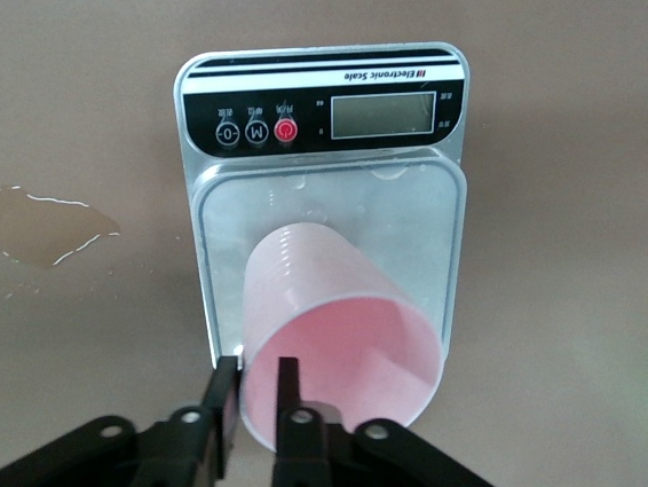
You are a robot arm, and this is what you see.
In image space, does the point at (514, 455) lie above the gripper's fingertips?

no

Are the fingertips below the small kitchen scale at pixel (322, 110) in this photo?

yes

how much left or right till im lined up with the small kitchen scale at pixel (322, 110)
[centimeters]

right 2.9 cm

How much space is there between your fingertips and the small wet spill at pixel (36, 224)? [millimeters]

169 mm

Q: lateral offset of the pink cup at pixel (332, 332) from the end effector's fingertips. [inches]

right 1.3 in

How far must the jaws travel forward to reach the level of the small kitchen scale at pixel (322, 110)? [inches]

2.7 in

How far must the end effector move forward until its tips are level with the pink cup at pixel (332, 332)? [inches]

1.8 in

